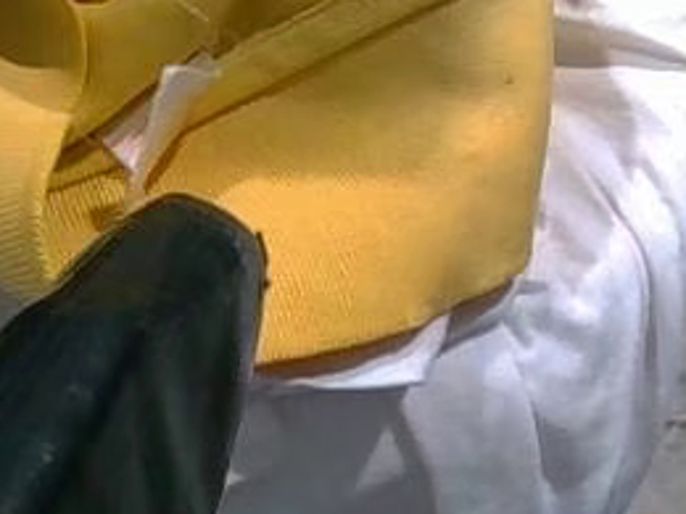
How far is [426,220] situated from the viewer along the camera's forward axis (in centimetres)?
21.5

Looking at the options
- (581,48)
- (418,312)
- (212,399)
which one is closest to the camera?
(212,399)

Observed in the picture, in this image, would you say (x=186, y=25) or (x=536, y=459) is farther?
(x=536, y=459)

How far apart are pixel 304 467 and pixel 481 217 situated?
0.066m

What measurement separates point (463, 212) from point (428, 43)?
36 mm

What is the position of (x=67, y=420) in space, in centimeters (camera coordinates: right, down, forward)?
(-1.6, 1.0, 6.8)

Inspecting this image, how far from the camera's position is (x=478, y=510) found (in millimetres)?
250

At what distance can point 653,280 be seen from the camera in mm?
274

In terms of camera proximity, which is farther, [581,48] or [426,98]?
[581,48]

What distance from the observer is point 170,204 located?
0.102m

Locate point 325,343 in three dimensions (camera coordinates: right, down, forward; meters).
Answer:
(-0.003, 0.016, 0.201)

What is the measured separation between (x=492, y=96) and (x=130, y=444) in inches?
6.46

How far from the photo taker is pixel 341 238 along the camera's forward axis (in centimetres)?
21.0

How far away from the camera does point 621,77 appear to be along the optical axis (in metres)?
0.299

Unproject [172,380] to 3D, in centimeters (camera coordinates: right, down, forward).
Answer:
(-1.2, 0.9, 8.0)

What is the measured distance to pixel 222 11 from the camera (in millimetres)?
216

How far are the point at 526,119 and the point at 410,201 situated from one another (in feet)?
0.110

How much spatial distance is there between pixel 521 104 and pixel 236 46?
0.198 feet

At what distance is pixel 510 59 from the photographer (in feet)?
0.744

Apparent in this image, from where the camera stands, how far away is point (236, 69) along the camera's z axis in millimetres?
217

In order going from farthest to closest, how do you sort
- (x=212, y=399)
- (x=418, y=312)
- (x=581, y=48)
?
(x=581, y=48) → (x=418, y=312) → (x=212, y=399)

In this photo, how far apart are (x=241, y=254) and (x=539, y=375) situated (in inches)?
6.30
